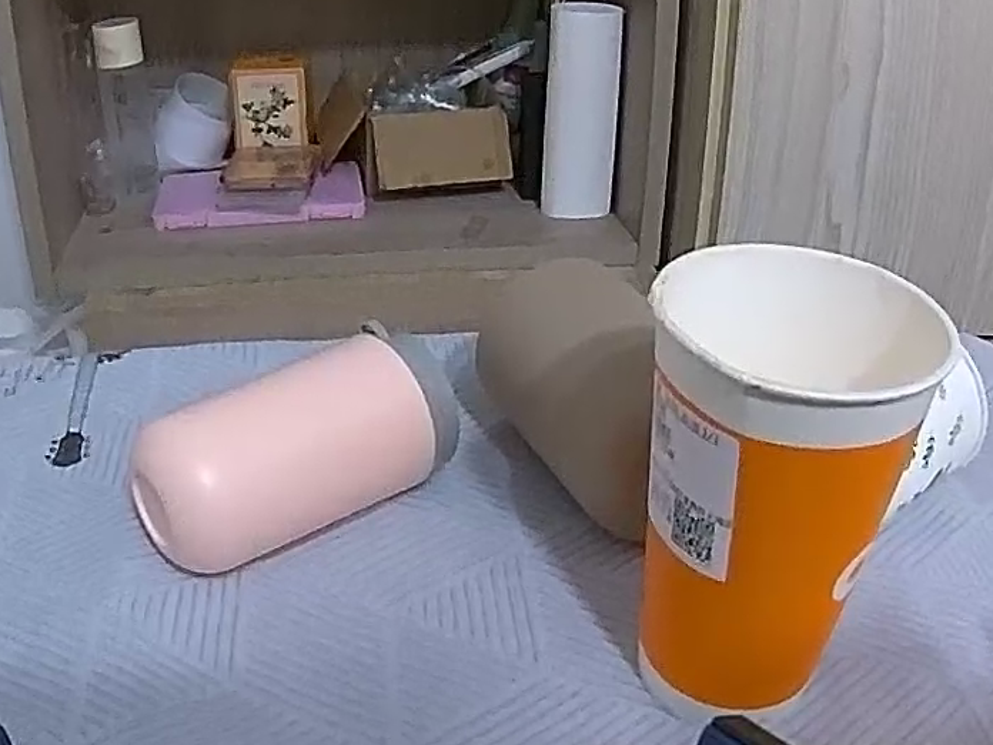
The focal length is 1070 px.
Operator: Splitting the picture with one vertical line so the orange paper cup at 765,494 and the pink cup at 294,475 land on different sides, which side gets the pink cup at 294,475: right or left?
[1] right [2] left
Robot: 2
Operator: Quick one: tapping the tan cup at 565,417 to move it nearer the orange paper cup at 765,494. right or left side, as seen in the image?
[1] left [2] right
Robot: 1
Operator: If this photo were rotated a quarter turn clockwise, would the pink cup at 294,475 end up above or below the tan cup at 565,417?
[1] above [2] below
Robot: 1
